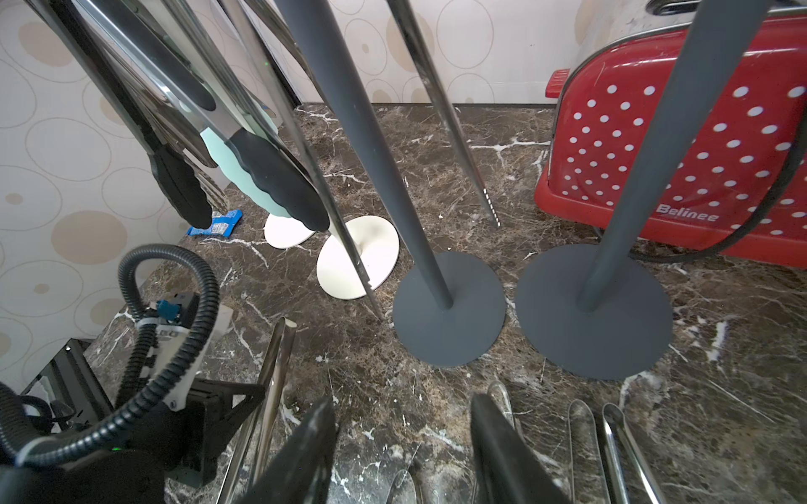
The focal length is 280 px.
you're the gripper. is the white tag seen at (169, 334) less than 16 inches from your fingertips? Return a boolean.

True

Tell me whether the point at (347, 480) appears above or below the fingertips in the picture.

Below

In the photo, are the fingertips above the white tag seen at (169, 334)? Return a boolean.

False

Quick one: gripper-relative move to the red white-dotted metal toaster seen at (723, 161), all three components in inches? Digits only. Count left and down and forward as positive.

[-9.7, -1.9, 6.4]

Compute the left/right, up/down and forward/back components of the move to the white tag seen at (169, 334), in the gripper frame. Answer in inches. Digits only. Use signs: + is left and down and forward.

[8.0, 3.2, 4.8]

